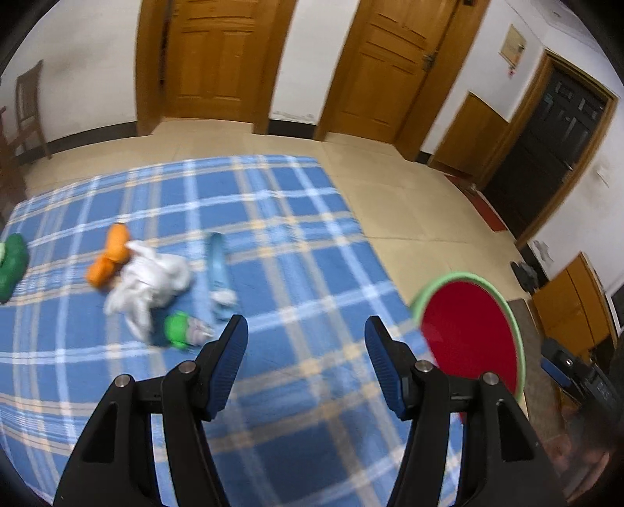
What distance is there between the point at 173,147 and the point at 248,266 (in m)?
1.50

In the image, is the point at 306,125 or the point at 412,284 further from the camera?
the point at 306,125

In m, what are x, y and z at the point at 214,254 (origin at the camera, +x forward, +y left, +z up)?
(0.194, 0.081, 0.003)

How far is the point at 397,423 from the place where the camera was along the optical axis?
0.15 m

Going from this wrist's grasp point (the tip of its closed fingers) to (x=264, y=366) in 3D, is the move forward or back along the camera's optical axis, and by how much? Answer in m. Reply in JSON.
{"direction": "forward", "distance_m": 0.034}

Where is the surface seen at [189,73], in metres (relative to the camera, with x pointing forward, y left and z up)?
(1.221, 0.900, 1.383)

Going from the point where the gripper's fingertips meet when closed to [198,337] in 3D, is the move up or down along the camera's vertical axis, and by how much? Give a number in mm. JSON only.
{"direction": "down", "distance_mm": 22}

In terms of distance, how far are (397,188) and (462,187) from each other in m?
1.05

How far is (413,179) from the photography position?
5.588 feet

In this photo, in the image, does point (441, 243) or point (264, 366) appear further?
point (441, 243)

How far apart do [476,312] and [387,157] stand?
5.858 ft

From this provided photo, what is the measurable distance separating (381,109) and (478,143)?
1087 millimetres

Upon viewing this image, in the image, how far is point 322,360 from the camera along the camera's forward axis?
178mm

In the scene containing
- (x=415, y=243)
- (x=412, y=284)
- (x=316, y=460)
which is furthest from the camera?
(x=415, y=243)

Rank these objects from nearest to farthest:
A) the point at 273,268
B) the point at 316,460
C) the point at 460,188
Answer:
the point at 316,460
the point at 273,268
the point at 460,188

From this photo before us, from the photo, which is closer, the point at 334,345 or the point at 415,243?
the point at 334,345

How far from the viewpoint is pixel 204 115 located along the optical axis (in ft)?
5.00

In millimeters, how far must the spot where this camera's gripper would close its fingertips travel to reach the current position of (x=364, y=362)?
87

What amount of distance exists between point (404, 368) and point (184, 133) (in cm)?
183.2

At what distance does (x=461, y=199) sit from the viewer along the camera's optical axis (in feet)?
5.92

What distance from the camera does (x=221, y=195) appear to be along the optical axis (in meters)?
0.26

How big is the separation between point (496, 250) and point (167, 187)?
6.729 feet

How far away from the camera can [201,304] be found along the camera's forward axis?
0.595 ft

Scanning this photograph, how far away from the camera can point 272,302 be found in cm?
19.9

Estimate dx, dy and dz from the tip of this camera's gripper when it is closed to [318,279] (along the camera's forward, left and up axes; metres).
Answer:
(0.095, -0.009, 0.015)

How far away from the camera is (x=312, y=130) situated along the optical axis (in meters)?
1.59

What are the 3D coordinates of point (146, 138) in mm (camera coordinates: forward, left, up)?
(1256, 1166, 854)
